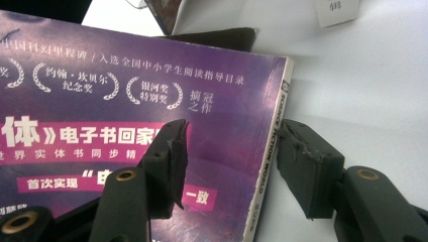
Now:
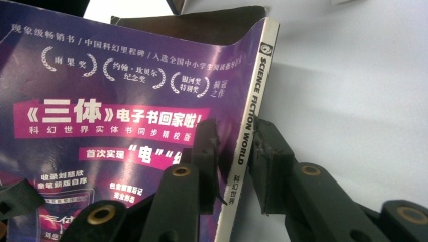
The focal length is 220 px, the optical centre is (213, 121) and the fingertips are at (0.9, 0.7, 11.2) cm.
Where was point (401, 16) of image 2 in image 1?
[387, 40]
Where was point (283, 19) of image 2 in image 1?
[271, 40]
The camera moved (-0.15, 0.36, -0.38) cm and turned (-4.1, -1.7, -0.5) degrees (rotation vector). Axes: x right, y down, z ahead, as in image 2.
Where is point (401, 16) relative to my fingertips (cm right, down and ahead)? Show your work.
Match in image 1: (387, 40)
Lens distortion: small
Without the rotation = (387, 40) rotated by (4.1, 1.7, 0.5) degrees = (404, 21)
Shift in y = 21 - 16 = 5 px, too small to triangulate
Depth ≈ 9.4 cm
Right of the camera = (x - centre x) · depth / focal length = (401 - 213) · 9.4 / 220 = 8.0 cm
Down from the camera = (y - centre y) · depth / focal length = (16 - 121) · 9.4 / 220 = -4.5 cm
Offset = (right, down, depth) - fingertips = (8.0, -4.5, 9.4) - (0.9, 0.7, 11.2) = (7.1, -5.2, -1.8) cm
Between the fingers? no
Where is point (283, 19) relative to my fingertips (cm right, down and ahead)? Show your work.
Match in image 1: (271, 40)
Lens distortion: small
Without the rotation = (271, 40) rotated by (4.1, 1.7, 0.5) degrees = (281, 21)
Shift in x = 281 - 283 = -2 px, too small to triangulate
Depth ≈ 12.9 cm
Right of the camera = (x - centre x) · depth / focal length = (283 - 213) · 12.9 / 220 = 4.1 cm
Down from the camera = (y - centre y) · depth / focal length = (19 - 121) · 12.9 / 220 = -6.0 cm
Offset = (right, down, depth) - fingertips = (4.1, -6.0, 12.9) - (0.9, 0.7, 11.2) = (3.2, -6.7, 1.7) cm
Between the fingers? no
